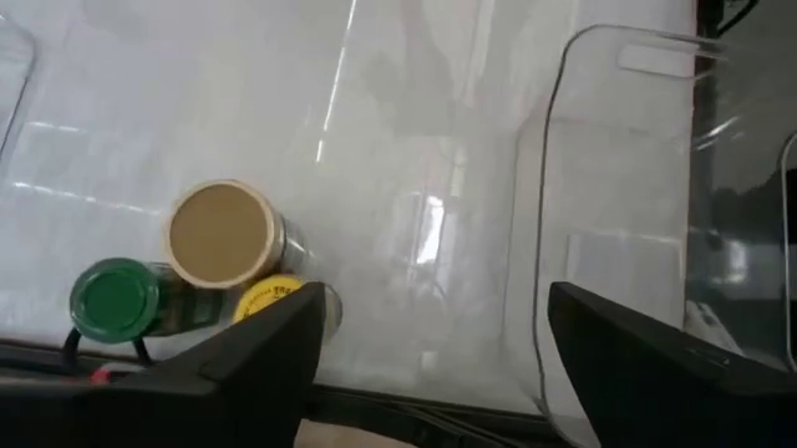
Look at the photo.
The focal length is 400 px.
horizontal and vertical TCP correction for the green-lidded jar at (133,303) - left by 15.1 centimeters, down by 5.3 centimeters
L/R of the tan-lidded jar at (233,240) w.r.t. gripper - left
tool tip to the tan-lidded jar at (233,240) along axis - 10.2 centimeters
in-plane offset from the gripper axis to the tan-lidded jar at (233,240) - left by 10.0 centimeters, down by 2.4 centimeters
